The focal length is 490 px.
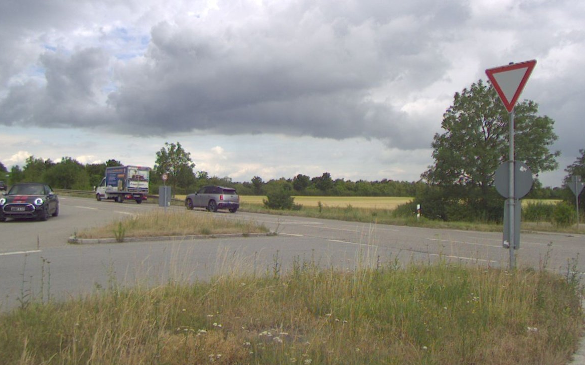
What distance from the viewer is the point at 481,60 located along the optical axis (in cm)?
816

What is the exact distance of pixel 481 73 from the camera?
8.24 meters

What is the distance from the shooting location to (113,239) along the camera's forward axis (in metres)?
11.7

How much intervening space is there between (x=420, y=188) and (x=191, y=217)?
22175 mm

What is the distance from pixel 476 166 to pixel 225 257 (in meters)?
23.4

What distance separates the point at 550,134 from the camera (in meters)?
30.9

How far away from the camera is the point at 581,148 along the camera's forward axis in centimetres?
4222

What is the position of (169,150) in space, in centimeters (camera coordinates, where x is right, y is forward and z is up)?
(-1399, 5522, 348)

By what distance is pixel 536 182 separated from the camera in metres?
31.7

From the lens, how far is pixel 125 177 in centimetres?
4060

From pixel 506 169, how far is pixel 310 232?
19.9 meters

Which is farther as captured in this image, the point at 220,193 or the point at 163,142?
the point at 163,142

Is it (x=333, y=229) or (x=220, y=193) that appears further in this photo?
(x=220, y=193)

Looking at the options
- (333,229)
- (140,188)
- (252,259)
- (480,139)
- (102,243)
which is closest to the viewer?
(252,259)

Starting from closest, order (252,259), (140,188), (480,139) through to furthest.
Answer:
(252,259), (480,139), (140,188)

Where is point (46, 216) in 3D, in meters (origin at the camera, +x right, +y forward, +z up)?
(-9.32, 18.05, -1.26)

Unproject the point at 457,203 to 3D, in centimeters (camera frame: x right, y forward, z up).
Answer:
(1025, 3184, -125)

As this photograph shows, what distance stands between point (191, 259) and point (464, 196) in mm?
26629

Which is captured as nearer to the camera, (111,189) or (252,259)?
(252,259)

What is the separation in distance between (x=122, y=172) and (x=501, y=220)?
95.9 feet

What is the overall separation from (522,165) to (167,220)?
22.9 m

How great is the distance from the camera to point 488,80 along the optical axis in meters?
8.28

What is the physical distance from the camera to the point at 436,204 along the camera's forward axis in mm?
33044
